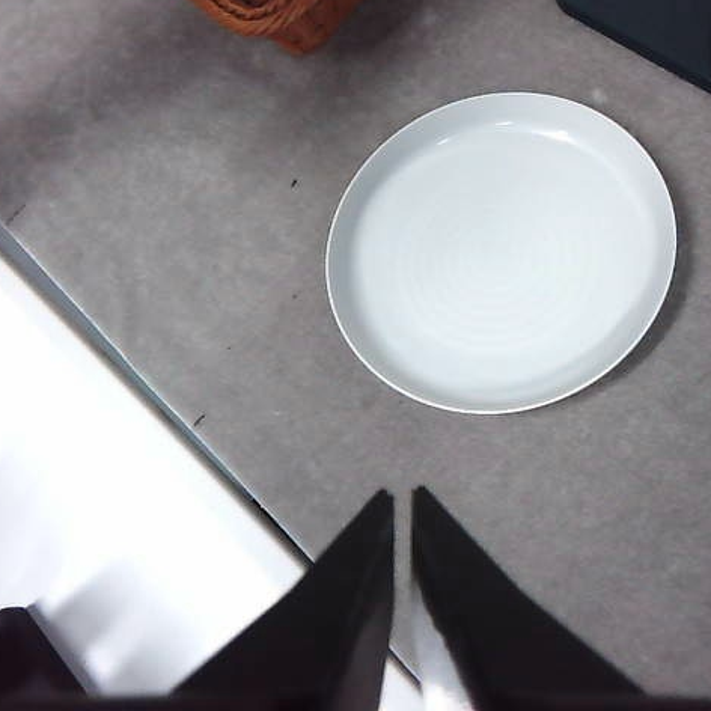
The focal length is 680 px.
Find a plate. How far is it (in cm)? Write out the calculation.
Position in the image: (359, 311)
Endpoints: (326, 253), (677, 253)
Size in the image = 677 - 326 = 351 px
Real size ≈ 18.7 cm
Distance from the camera = focal length · real size / size in the image = 680 · 18.7 / 351 = 36.2 cm
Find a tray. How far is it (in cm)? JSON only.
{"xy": [689, 39], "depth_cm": 37.9}
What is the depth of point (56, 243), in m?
0.468
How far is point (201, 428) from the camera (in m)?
0.397
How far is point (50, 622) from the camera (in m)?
0.385
